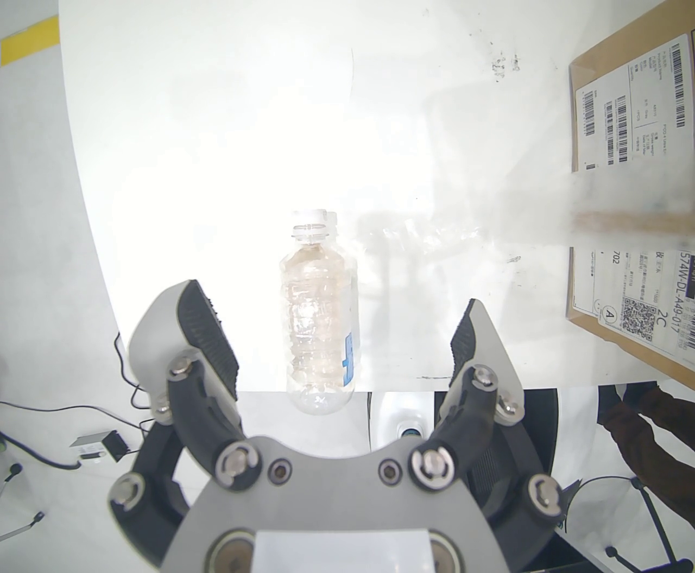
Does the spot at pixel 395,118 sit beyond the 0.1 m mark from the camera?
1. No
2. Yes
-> 2.
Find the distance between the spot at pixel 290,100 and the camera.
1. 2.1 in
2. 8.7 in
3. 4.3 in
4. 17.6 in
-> 2.
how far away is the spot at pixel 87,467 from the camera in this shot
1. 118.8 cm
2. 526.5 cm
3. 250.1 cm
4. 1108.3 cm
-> 1.
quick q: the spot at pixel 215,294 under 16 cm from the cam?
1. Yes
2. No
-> 2.
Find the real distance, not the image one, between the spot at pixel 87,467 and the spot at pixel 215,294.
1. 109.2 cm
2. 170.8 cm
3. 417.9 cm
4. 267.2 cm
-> 2.
